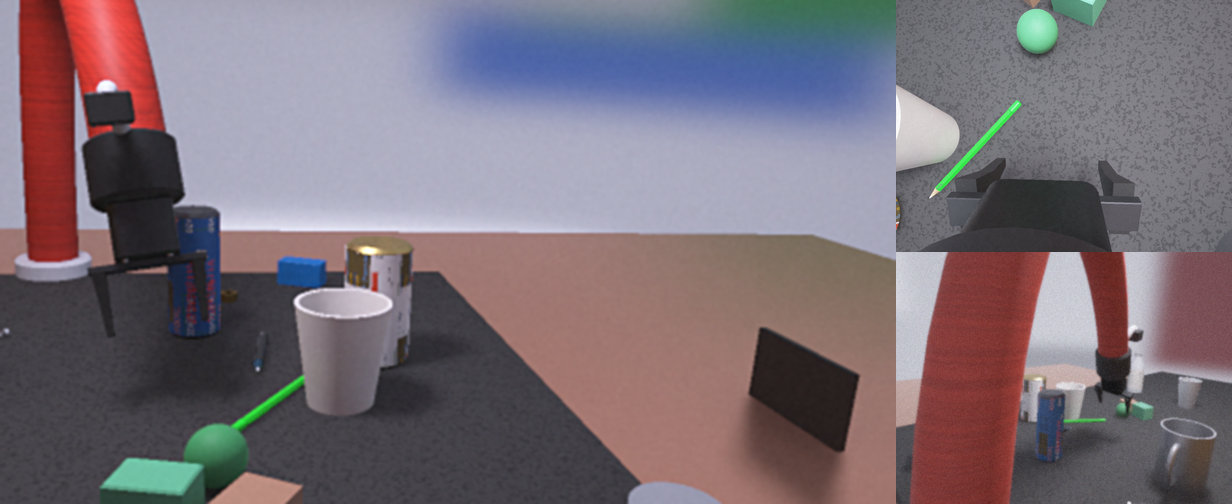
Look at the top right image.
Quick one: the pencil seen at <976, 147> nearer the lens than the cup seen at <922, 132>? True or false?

False

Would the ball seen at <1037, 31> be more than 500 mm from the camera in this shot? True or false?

False

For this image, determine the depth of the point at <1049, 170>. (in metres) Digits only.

0.231

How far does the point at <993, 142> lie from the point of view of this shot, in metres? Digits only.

0.243

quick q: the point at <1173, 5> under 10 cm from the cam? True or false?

False

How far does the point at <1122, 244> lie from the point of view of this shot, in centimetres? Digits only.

21.2

